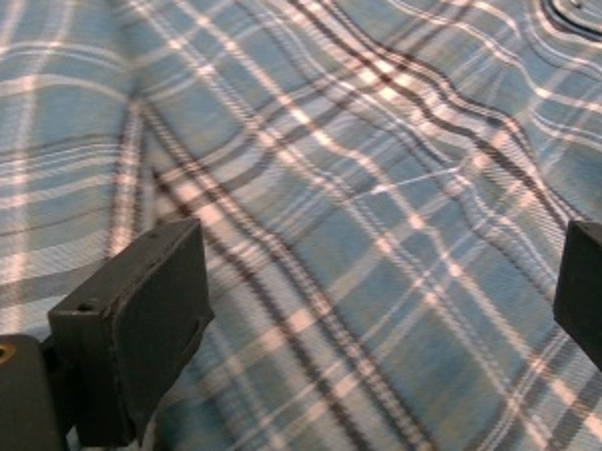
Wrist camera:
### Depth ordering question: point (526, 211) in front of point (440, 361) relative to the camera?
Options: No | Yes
No

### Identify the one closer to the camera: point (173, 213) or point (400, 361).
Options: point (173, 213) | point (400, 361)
point (400, 361)

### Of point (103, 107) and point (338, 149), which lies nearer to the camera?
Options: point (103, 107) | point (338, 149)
point (103, 107)

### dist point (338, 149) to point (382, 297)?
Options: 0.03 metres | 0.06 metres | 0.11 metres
0.06 metres

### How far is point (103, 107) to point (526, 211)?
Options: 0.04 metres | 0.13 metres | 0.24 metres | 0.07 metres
0.13 metres

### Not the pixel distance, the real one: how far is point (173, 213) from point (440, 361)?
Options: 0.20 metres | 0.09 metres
0.09 metres

